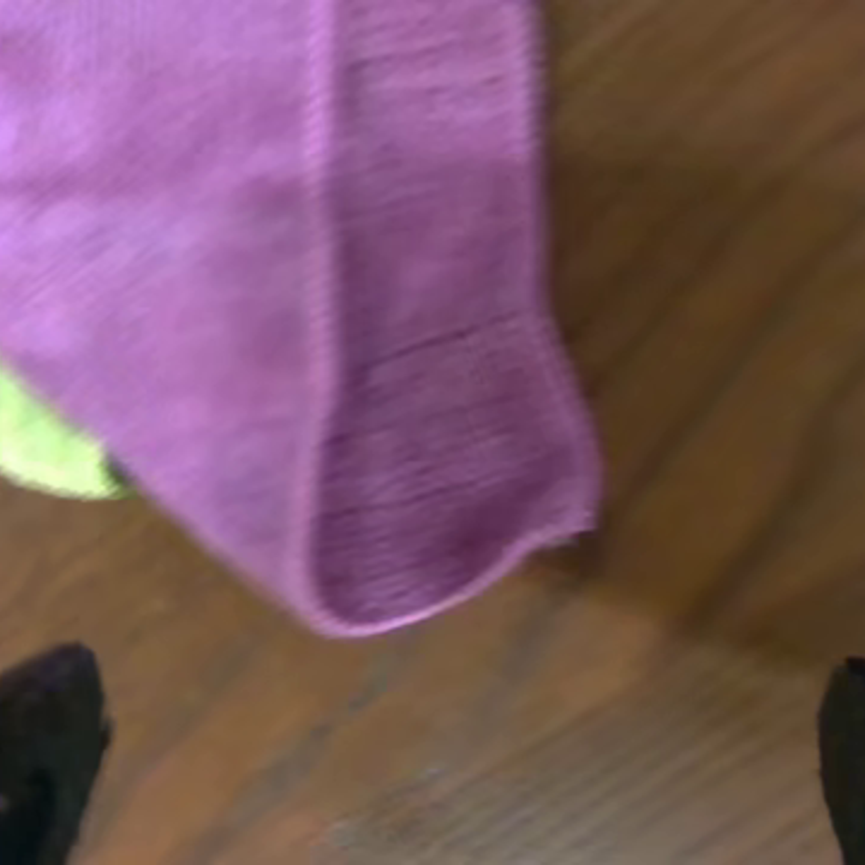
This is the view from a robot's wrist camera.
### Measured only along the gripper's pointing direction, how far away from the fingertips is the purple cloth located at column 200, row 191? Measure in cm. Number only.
8.3

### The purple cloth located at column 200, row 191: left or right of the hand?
left

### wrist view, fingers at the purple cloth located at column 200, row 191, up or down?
up

